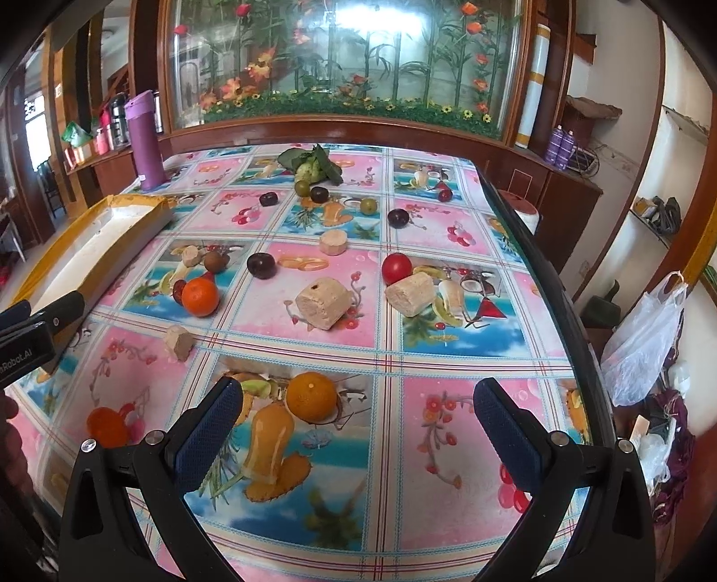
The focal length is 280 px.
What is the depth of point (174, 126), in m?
1.068
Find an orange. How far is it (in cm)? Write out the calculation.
Pixel: (309, 391)
Endpoints: (287, 384), (334, 408)
Size in the image = √((334 - 287)² + (408 - 384)²) = 53 px
Real size ≈ 3.3 cm
Distance from the camera = focal length × real size / size in the image = 280 × 3.3 / 53 = 17.4 cm
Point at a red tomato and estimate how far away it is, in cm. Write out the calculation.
Pixel: (397, 267)
Endpoints: (381, 273), (410, 260)
Size in the image = √((410 - 381)² + (273 - 260)²) = 32 px
Real size ≈ 2.9 cm
Distance from the camera = focal length × real size / size in the image = 280 × 2.9 / 32 = 25.4 cm
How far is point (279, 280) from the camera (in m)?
0.262
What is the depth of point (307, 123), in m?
1.081
